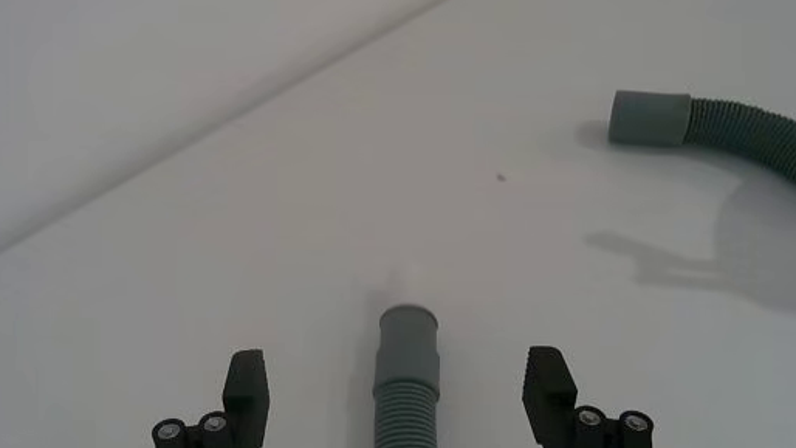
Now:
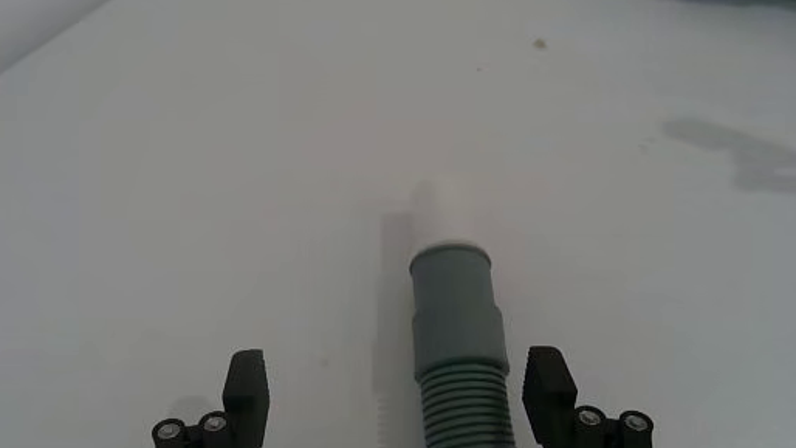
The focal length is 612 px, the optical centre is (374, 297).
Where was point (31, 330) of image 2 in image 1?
[118, 357]
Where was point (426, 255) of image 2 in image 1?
[392, 311]
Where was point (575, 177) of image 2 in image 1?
[516, 270]
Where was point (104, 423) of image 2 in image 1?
[160, 420]
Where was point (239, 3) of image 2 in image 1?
[288, 147]
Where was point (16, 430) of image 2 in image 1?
[99, 420]
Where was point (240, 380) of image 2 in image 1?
on the gripper
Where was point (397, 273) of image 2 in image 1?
[377, 330]
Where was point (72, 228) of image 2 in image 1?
[154, 292]
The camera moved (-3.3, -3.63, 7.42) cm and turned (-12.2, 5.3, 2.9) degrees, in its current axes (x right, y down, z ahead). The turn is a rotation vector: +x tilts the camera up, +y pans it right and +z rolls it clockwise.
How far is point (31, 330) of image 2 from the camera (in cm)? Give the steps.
Same point in image 1: (118, 357)
Lens distortion: small
With the camera's turn undone = (118, 357) rotated by (12.2, -5.3, -2.9) degrees = (49, 241)
Shift in y = 241 - 330 = -89 px
Pixels from centre = 241 - 297 = -56 px
Depth = (focal length * move down - pixels from centre * move ahead) / shift = (612 * (-3.63) - (-56) * 7.42) / (-89) = (-2221.56 - (-415.52)) / (-89) = -1806.04 / (-89) = 20.3 cm
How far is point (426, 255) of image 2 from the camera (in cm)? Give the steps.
Same point in image 1: (392, 311)
Lens distortion: small
With the camera's turn undone = (392, 311) rotated by (12.2, -5.3, -2.9) degrees = (332, 180)
Shift in x = 332 - 426 = -94 px
Pixels from centre = 332 - 374 = -42 px
Depth = (focal length * move right - pixels from centre * move ahead) / shift = (612 * (-3.3) - (-42) * 7.42) / (-94) = (-2019.6 - (-311.64)) / (-94) = -1707.96 / (-94) = 18.2 cm
